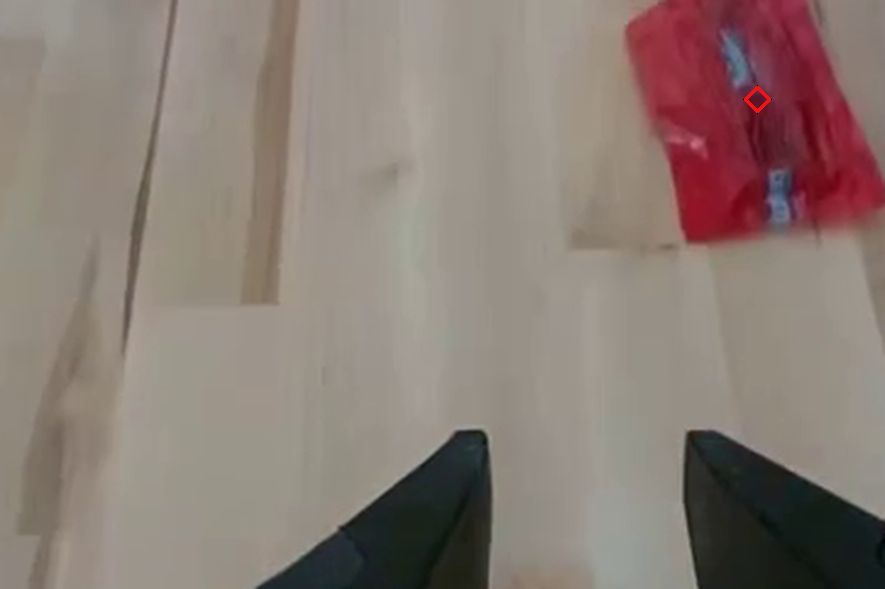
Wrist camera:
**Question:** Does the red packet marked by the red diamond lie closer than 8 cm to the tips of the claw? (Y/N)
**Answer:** N

